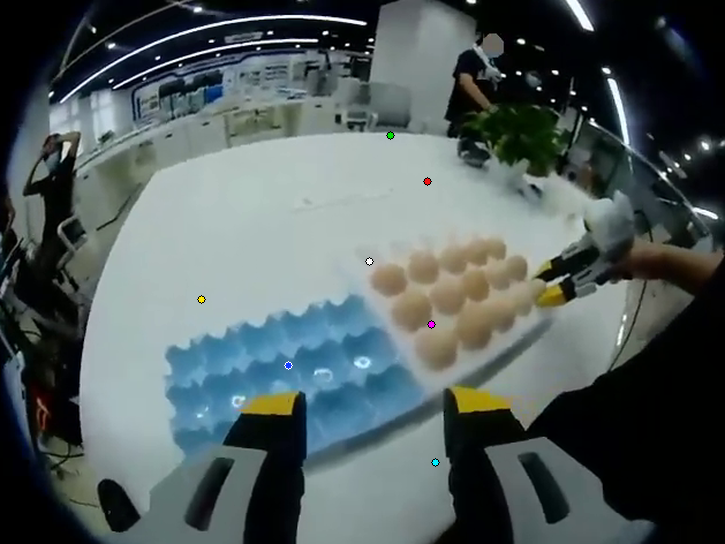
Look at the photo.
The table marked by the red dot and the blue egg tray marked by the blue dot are 60 centimeters apart.
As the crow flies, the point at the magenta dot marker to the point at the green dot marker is 104 centimeters.
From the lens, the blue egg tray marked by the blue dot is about 21 centimeters away.
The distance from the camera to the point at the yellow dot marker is 29 centimeters.
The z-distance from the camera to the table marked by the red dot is 64 centimeters.
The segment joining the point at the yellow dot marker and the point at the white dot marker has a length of 24 centimeters.
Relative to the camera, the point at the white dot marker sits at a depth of 33 centimeters.
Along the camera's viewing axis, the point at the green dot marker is 102 centimeters out.
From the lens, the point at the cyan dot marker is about 18 centimeters away.
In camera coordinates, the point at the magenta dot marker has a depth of 26 centimeters.
